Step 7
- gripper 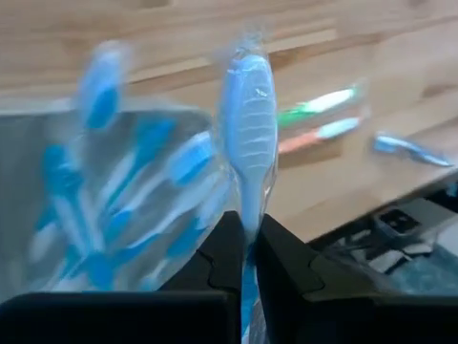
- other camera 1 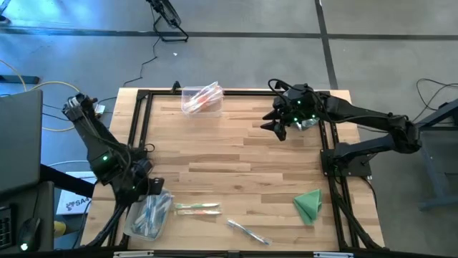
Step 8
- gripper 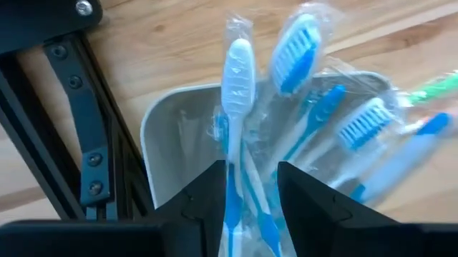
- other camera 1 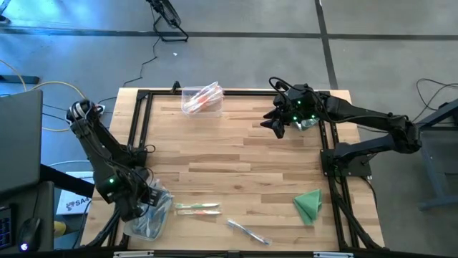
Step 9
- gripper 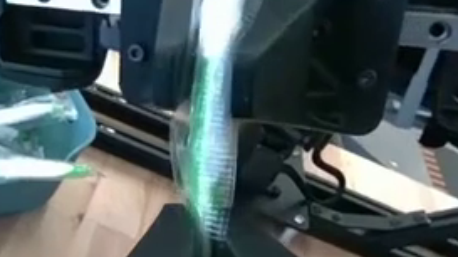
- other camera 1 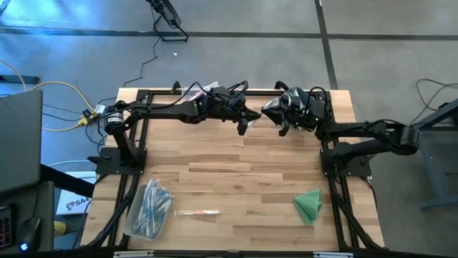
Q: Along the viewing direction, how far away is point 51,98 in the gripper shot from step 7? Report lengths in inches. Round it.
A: 8 inches
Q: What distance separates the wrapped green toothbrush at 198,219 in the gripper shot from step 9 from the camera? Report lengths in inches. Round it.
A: 4 inches
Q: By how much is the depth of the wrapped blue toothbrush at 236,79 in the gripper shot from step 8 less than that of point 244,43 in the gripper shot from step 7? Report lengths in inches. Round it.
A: 6 inches
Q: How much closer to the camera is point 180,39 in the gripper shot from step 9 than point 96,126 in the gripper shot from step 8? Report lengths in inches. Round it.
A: 2 inches
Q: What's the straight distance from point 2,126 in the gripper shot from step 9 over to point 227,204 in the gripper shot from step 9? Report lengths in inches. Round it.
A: 13 inches
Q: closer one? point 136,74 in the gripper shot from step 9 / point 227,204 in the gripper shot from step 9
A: Point 227,204 in the gripper shot from step 9
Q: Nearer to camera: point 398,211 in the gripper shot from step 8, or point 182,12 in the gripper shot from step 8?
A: Point 182,12 in the gripper shot from step 8
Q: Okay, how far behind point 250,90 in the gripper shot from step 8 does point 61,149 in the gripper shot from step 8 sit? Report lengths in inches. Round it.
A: 4 inches
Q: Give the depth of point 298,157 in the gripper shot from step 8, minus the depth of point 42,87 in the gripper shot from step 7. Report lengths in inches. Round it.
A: -2 inches
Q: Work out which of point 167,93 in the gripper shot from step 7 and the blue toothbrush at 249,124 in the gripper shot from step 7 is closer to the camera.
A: The blue toothbrush at 249,124 in the gripper shot from step 7
